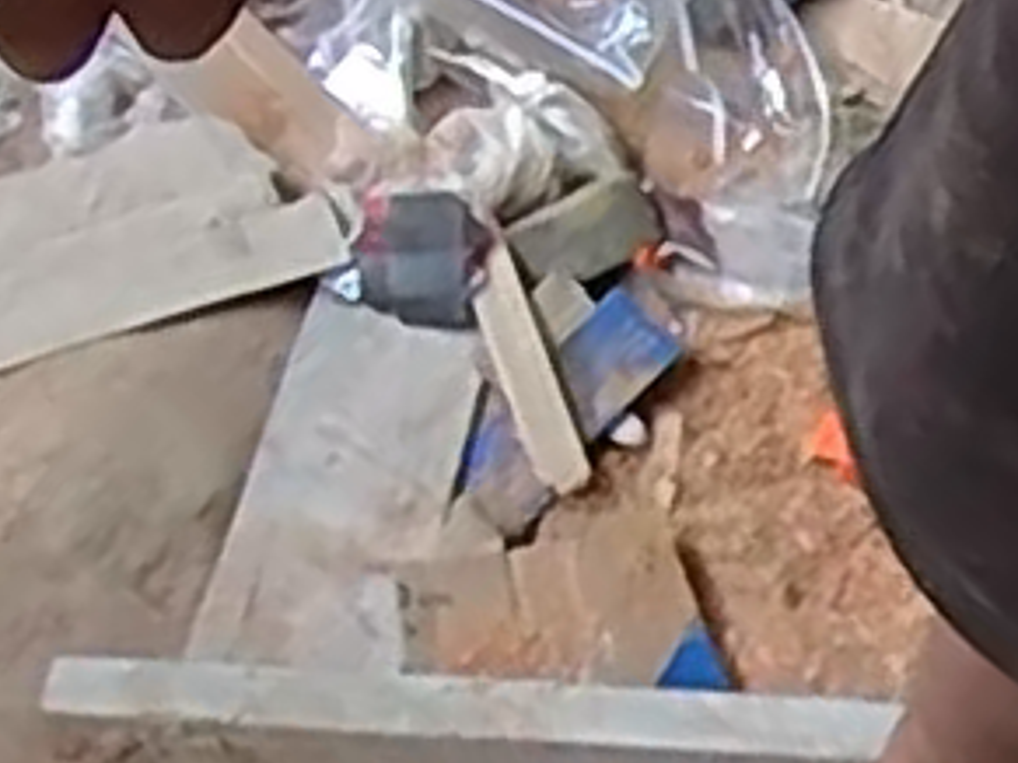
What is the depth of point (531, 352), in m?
1.34
